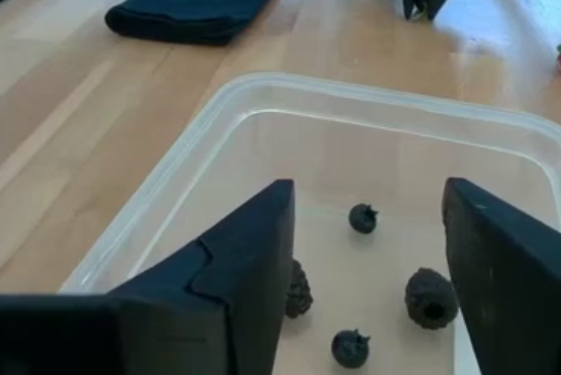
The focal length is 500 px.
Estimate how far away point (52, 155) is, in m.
0.307
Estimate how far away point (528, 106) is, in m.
0.382
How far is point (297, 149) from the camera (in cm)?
27.0
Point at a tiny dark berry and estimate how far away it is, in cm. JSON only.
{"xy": [303, 291], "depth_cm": 22.0}
